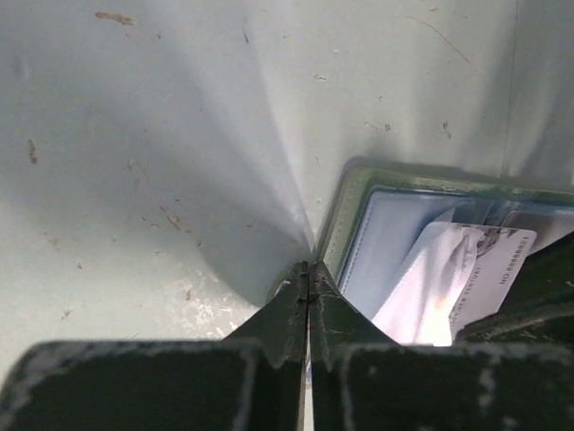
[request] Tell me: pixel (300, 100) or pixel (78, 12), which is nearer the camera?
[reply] pixel (78, 12)
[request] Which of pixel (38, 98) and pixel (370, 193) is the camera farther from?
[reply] pixel (370, 193)
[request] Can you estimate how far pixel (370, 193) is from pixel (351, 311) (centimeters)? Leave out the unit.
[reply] 6
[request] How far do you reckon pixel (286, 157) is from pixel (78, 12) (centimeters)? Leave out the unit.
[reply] 6
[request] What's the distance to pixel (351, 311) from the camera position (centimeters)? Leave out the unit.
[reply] 10
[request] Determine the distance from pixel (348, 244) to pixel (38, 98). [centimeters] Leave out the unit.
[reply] 10
